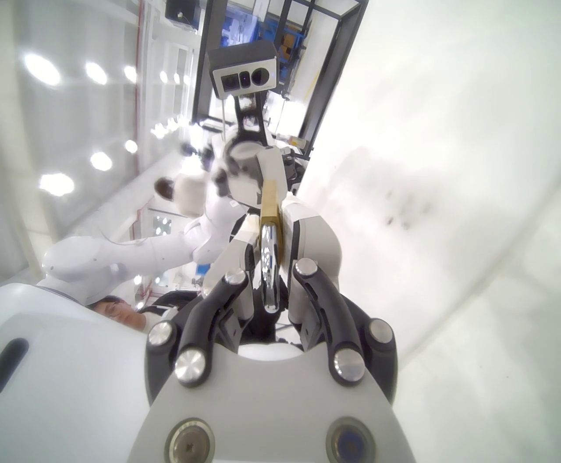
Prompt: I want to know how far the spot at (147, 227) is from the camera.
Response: About 509.2 centimetres

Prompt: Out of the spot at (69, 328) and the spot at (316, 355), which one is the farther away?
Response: The spot at (69, 328)

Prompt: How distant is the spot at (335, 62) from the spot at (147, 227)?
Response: About 544.1 centimetres

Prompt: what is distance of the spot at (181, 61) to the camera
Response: About 462.6 centimetres

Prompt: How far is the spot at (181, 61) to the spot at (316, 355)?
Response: About 632.6 centimetres

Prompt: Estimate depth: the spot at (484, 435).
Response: About 11.6 centimetres

